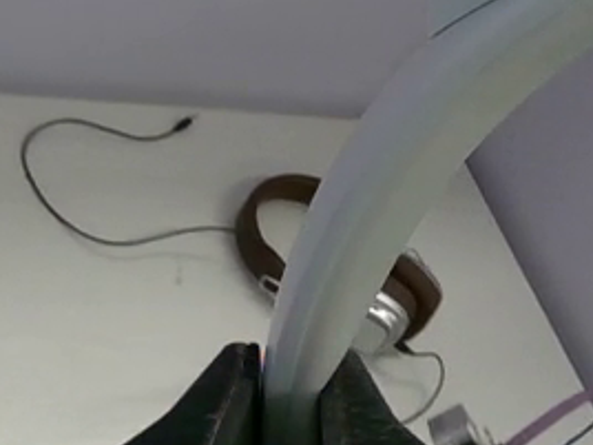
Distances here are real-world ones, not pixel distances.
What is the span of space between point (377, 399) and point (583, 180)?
0.905 metres

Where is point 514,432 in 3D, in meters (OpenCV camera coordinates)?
(0.216, 0.209, 0.842)

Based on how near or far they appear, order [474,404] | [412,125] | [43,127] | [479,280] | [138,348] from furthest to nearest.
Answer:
1. [479,280]
2. [474,404]
3. [43,127]
4. [138,348]
5. [412,125]

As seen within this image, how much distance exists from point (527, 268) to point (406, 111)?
949 millimetres

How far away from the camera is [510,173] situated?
1.043 metres

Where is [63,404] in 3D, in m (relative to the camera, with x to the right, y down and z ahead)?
(-0.166, 0.130, 0.616)

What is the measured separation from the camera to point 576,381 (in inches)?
37.12

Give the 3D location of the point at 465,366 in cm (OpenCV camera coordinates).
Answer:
(17.1, 14.5, 86.2)

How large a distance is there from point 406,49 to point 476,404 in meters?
0.379

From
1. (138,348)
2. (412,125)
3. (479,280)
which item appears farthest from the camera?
(479,280)

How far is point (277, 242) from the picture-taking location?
819 millimetres

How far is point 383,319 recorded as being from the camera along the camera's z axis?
0.749 meters

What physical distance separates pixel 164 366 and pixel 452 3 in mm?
588

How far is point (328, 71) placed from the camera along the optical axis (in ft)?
3.008

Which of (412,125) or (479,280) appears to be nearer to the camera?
(412,125)

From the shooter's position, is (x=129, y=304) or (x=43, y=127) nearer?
(x=129, y=304)

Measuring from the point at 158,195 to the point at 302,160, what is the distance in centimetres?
19.2

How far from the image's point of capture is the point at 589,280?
0.958m

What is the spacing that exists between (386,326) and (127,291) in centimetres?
22.3

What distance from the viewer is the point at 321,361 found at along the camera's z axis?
0.121 meters

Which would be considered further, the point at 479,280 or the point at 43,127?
the point at 479,280

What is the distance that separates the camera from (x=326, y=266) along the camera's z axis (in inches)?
4.64

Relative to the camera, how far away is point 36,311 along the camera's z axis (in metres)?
0.648
